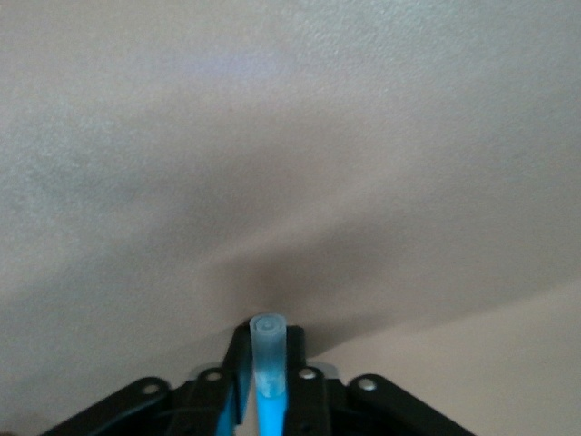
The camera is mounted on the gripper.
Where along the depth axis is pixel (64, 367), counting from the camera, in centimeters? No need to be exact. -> ~16 centimeters
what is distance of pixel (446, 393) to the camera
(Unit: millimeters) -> ~175 millimeters
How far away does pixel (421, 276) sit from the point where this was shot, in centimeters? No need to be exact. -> ~15 centimeters
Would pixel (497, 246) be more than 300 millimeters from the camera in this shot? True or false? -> false
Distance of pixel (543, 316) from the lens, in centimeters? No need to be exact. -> ~16 centimeters
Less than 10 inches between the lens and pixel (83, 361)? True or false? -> true
